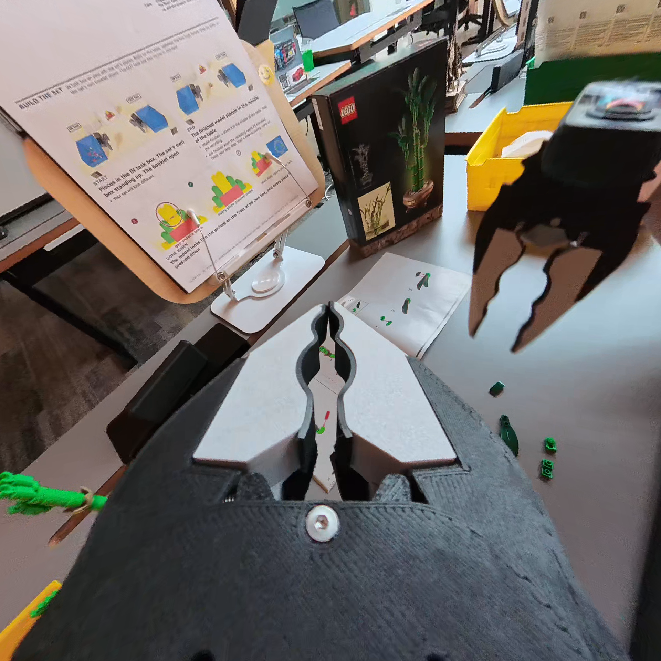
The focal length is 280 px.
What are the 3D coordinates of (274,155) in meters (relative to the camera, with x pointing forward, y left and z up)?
(0.430, 0.087, 0.272)

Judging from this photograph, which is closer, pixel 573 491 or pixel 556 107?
pixel 573 491

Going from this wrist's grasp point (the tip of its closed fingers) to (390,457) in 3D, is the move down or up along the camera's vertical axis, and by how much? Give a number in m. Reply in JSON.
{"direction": "down", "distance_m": 0.044}

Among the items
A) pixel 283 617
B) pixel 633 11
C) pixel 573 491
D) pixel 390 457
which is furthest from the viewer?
pixel 633 11

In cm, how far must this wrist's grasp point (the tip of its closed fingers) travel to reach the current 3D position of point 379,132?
39.2

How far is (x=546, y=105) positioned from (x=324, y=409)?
27.14 inches

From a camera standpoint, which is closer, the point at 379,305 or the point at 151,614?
the point at 151,614

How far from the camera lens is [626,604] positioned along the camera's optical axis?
8.46 inches

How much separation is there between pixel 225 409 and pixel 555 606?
76 mm

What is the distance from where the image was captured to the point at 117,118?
31.6 cm

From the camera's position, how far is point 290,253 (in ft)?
2.056

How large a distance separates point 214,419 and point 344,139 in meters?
0.447

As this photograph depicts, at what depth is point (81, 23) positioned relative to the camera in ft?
0.964

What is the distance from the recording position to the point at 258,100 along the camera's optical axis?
15.77 inches

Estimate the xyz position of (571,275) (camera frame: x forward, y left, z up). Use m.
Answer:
(0.213, -0.185, 0.042)

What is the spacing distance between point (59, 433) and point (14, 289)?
8.116 feet

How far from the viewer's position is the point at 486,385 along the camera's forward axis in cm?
34.5

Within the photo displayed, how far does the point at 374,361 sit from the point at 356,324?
0.025 meters

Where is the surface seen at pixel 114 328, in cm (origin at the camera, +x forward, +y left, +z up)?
(193.7, 151.1, 1.3)

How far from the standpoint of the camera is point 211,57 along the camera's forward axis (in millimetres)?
359

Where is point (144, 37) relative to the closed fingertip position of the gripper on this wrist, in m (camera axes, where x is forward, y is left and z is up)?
(0.168, 0.215, 0.325)

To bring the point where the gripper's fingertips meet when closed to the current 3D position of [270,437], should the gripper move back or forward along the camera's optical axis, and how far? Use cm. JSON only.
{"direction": "back", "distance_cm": 8.3}

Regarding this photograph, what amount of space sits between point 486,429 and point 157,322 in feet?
7.021

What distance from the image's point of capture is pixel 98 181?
12.41 inches

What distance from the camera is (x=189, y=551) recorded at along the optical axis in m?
0.047

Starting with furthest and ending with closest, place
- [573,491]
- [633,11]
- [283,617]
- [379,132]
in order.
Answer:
[633,11] > [379,132] > [573,491] > [283,617]

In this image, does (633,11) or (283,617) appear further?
(633,11)
